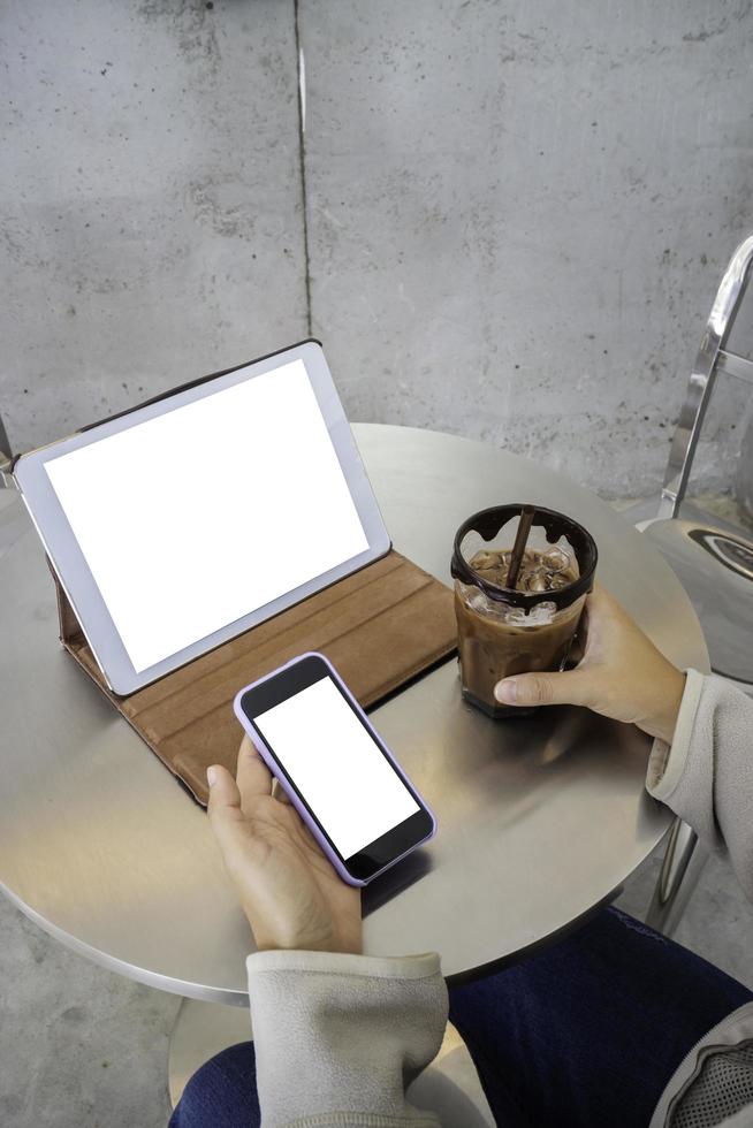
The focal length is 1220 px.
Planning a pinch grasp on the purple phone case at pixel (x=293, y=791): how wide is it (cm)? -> Probably around 5.8cm.
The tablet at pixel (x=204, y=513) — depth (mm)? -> 745mm.
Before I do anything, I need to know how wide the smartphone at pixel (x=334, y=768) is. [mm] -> I'd say 59mm.
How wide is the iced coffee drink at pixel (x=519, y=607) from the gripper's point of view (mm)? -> Just about 75mm.
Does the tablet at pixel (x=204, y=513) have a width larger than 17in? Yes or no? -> no
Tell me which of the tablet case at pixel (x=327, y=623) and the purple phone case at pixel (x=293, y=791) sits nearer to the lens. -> The purple phone case.
